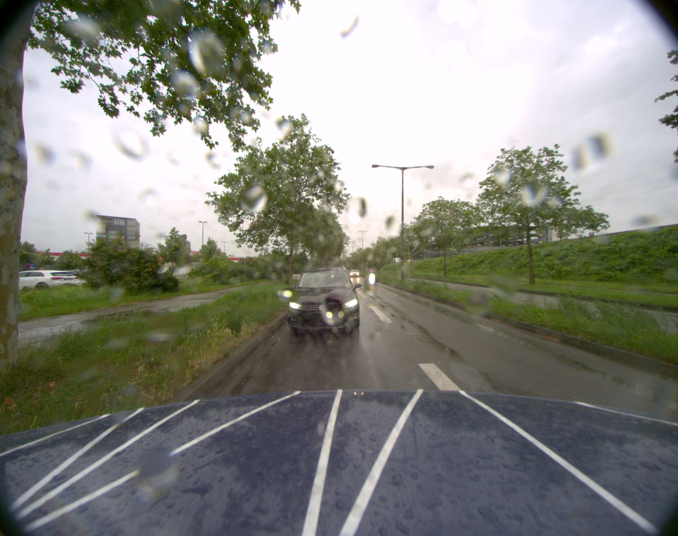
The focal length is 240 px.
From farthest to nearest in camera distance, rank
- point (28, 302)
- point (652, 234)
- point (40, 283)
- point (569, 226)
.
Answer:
point (652, 234), point (569, 226), point (40, 283), point (28, 302)

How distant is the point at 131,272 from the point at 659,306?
2444 centimetres

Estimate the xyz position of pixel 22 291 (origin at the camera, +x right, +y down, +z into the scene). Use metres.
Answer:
(-17.18, 1.15, 12.87)

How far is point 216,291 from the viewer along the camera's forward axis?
1843 centimetres

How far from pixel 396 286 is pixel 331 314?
1384 cm

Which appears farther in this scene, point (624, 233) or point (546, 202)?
point (624, 233)

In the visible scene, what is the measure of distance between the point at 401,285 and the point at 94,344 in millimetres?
15002

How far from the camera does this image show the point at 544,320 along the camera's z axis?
19.9 ft

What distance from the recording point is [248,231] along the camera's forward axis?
1611 cm

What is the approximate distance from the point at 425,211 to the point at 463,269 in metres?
21.4

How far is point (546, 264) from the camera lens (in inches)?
1228

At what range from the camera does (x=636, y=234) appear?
2591 cm

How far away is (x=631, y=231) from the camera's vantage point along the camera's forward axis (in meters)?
27.4

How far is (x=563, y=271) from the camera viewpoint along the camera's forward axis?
89.8 ft

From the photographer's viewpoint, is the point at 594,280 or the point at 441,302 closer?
the point at 441,302

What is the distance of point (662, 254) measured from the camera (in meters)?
20.4

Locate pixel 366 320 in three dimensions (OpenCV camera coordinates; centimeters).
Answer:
(84, 160, 762)

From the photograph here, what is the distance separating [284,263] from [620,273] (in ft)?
133

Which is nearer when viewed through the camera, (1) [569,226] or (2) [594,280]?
(1) [569,226]

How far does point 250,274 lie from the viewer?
1064 inches

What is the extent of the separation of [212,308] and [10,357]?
6.98 metres

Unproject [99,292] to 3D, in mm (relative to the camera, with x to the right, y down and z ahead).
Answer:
(-11837, 1053, 11705)

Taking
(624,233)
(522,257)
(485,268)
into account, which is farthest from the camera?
(485,268)
